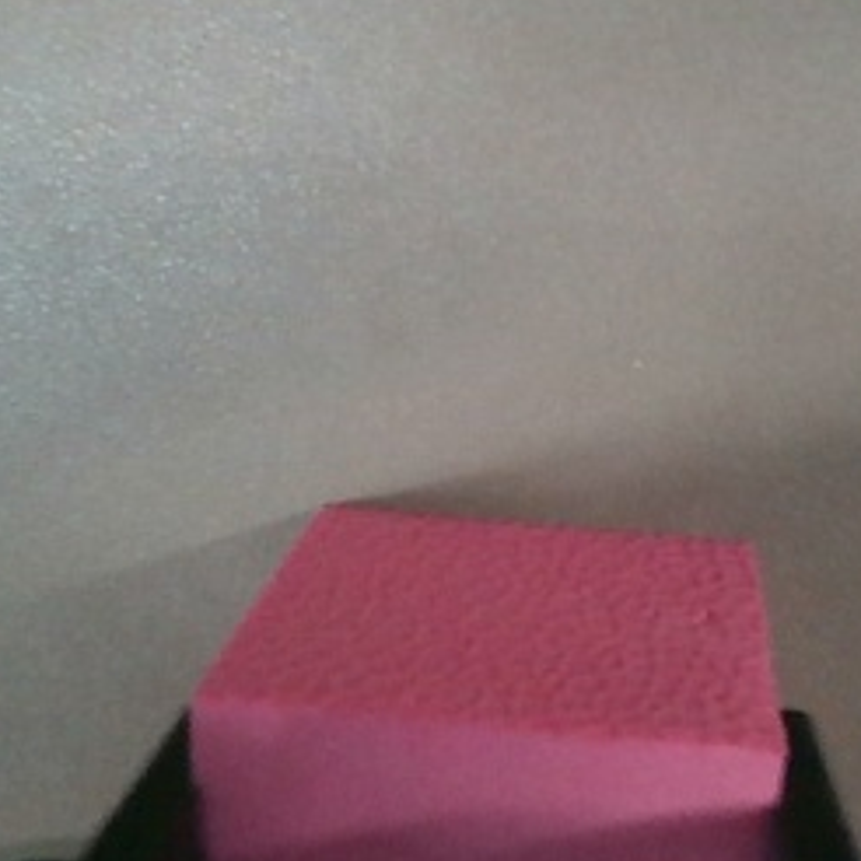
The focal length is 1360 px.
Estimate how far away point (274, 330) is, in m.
0.185
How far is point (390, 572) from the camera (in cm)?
16.8
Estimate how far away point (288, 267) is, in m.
0.183
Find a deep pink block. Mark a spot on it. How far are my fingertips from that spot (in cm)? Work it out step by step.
Where the fingertips would meet: pixel (496, 815), depth ~ 16.4 cm
Deep pink block: pixel (488, 743), depth ~ 13.5 cm
Forward = object depth - fingertip depth = 13.5 - 16.4 = -2.9 cm
Right of the fingertips ~ 0.1 cm
Down from the fingertips ~ -1.8 cm
Total distance = sqrt(forward**2 + right**2 + down**2) = sqrt((-2.9)**2 + 0.1**2 + (-1.8)**2) = 3.4 cm
